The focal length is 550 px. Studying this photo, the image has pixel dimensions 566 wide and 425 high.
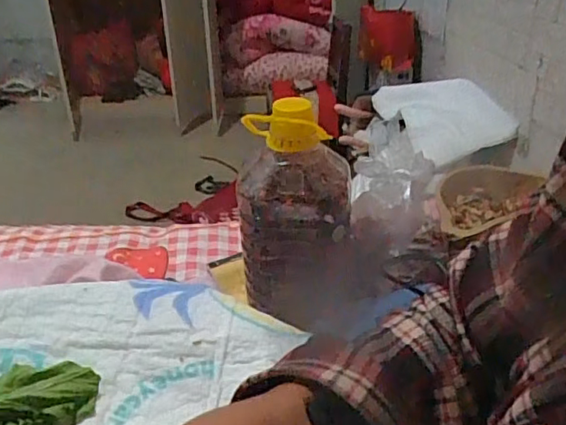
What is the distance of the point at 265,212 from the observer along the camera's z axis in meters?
0.595

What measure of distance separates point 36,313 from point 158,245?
41.6 cm

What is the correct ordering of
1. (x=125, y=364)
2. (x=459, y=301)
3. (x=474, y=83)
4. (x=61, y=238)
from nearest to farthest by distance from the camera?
1. (x=459, y=301)
2. (x=125, y=364)
3. (x=61, y=238)
4. (x=474, y=83)

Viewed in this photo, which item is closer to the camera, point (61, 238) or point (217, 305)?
point (217, 305)

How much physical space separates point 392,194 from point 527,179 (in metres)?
0.281

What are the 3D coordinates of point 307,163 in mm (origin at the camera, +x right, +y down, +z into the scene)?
(29, -56, 637)

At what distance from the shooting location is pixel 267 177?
0.607 meters

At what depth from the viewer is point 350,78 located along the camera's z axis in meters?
2.000

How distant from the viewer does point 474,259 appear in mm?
313

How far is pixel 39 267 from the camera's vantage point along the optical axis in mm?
732

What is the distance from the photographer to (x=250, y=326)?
0.399m

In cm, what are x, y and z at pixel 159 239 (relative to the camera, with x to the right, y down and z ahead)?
(-18.1, 3.9, 81.5)

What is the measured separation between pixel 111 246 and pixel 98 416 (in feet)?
1.553

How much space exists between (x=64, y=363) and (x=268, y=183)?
304 mm

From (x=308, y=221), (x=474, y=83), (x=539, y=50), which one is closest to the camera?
(x=308, y=221)

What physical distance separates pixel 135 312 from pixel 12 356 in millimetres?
81

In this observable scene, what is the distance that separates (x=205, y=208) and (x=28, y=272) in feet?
4.120

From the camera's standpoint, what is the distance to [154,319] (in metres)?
0.396

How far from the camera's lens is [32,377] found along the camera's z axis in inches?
13.58

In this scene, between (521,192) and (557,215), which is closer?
(557,215)

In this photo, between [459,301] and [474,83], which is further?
[474,83]

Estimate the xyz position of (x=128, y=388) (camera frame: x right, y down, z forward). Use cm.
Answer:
(-9.9, 11.3, 35.8)

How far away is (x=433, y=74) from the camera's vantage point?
1.976m
